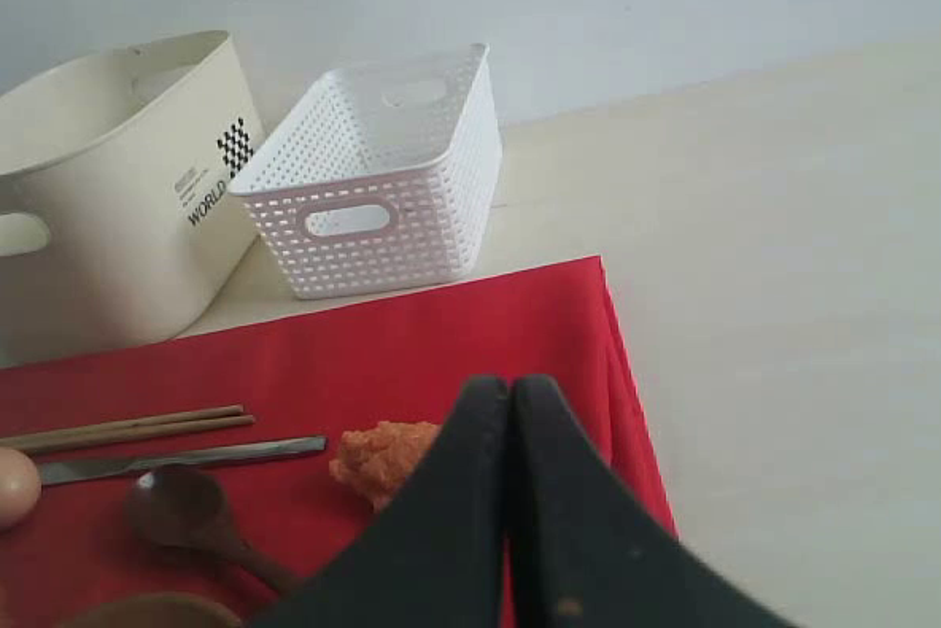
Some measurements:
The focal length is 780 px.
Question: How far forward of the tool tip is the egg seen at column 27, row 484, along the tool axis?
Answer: 9.0 inches

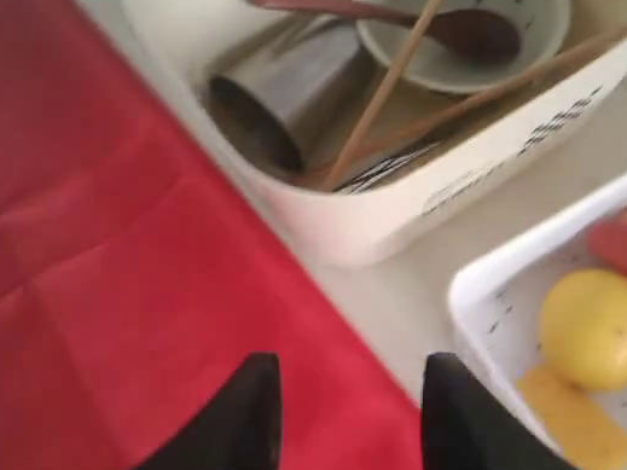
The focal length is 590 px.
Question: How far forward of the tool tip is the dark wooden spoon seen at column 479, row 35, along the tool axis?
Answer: 11.8 inches

